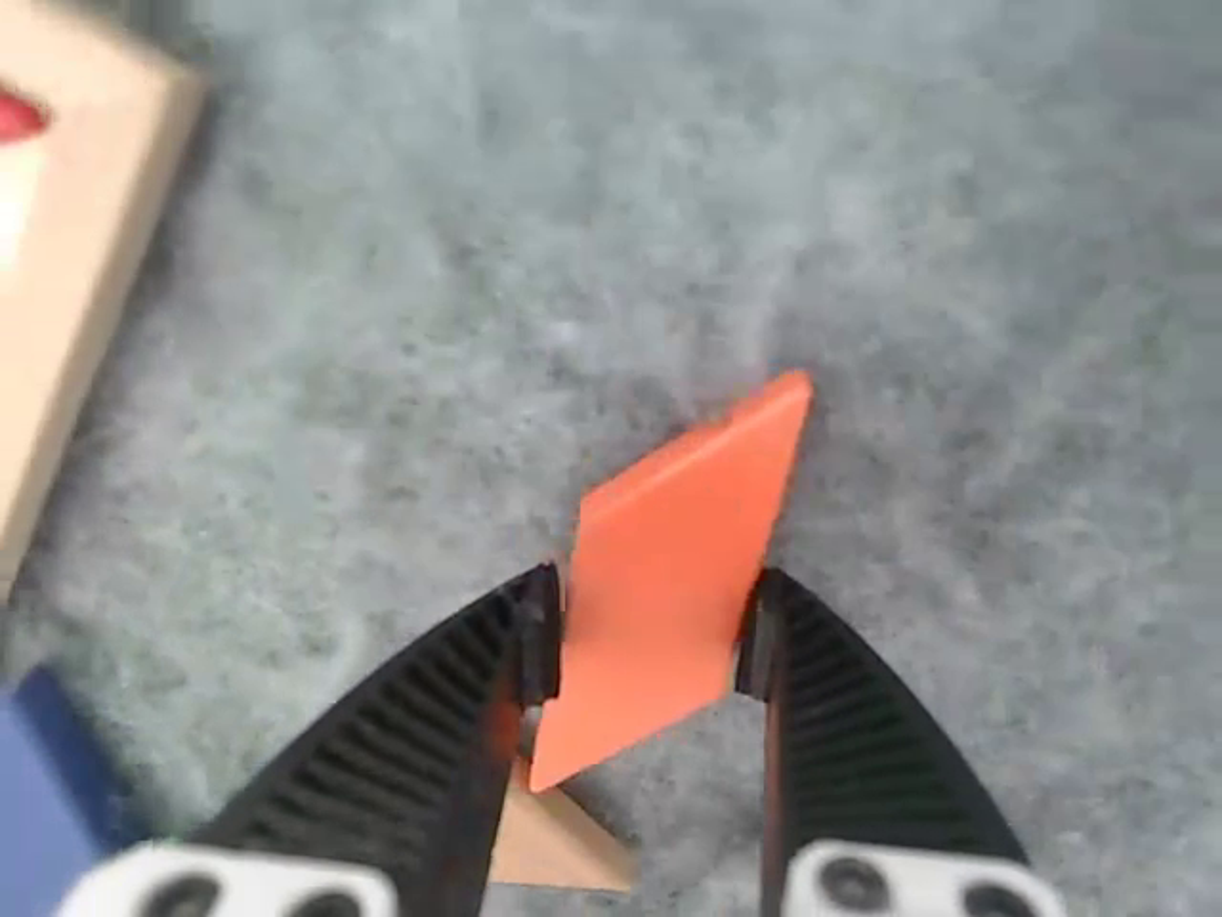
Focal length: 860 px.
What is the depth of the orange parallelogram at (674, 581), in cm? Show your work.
Actual span ≈ 2.5 cm
Endpoints: (570, 552), (747, 602)
Span in pixels = sqrt((747 - 570)^2 + (602 - 552)^2) = 184 px
Distance = focal length * actual span / span in pixels = 860 * 2.5 / 184 = 11.7 cm
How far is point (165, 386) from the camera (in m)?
0.11
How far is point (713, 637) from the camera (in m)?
0.12
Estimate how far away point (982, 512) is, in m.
0.12
